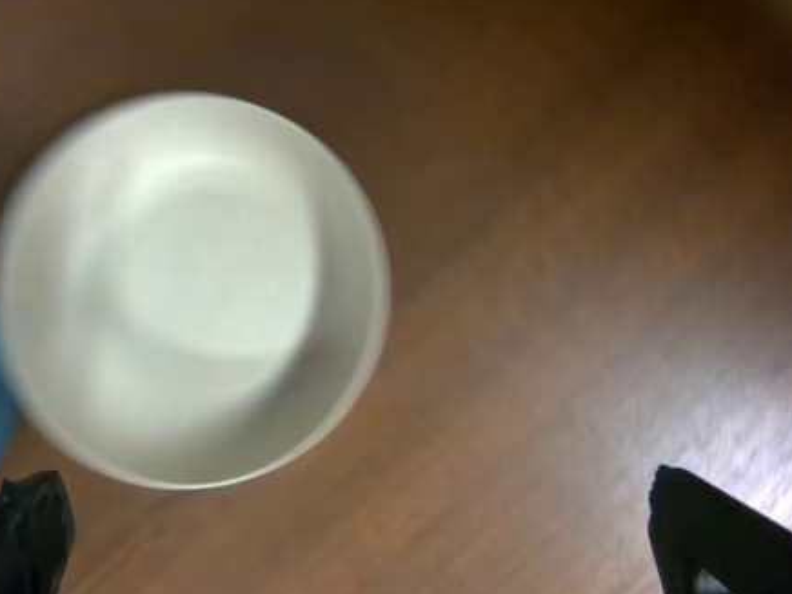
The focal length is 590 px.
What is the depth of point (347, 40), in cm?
34.8
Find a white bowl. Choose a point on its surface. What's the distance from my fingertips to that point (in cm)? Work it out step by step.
Where the fingertips would meet: at (345, 502), depth ≈ 9.5 cm
White bowl: at (189, 280), depth ≈ 34.5 cm
Forward = object depth - fingertip depth = 34.5 - 9.5 = 25.0 cm
Right of the fingertips ≈ -9.2 cm
Down from the fingertips ≈ -3.8 cm
Straight-line distance = sqrt(forward^2 + right^2 + down^2) = sqrt(25.0^2 + (-9.2)^2 + (-3.8)^2) = 26.9 cm
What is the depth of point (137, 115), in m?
0.310
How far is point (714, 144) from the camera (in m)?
0.331
